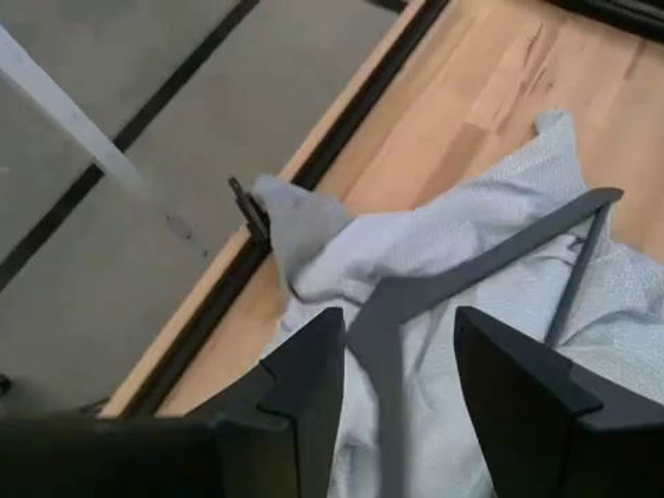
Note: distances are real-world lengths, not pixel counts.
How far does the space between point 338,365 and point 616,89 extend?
548 millimetres

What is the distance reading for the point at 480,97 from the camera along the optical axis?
1.641ft

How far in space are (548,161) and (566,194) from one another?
39 millimetres

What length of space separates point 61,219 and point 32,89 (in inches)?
45.32

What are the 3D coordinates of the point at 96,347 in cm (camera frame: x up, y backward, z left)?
(-27.1, -126.4, 64.3)

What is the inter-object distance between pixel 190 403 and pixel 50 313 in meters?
1.13

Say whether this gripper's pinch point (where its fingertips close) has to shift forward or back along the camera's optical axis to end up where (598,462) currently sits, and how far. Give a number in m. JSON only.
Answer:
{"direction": "back", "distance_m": 0.057}

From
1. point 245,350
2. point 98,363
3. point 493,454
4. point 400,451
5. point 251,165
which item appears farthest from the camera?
point 251,165

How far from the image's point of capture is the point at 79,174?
1495mm

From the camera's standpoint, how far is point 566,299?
35.3cm

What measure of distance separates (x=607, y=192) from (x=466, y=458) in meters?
0.29

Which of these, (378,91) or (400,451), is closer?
(400,451)

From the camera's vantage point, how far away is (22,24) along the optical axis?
1.79 m

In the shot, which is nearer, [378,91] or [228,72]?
[378,91]

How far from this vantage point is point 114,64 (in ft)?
5.46

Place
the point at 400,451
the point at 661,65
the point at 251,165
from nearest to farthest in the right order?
the point at 400,451
the point at 661,65
the point at 251,165

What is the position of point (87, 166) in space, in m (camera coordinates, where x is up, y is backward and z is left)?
(0.267, -1.506, 0.789)

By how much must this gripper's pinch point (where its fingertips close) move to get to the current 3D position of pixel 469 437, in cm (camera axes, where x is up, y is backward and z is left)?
(-11.5, -20.5, -8.1)

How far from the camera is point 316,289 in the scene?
402 millimetres

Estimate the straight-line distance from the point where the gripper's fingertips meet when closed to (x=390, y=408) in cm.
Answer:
23.0

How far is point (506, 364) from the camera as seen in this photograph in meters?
0.07

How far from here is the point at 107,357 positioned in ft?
4.10

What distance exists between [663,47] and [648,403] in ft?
2.03

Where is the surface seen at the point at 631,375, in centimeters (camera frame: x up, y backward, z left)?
(-9.6, -32.2, -22.8)

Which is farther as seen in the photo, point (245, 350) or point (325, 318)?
point (245, 350)

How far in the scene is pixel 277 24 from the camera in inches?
65.43

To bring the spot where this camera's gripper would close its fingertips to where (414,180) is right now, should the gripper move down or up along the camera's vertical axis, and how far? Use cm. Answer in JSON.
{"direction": "up", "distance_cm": 9.2}
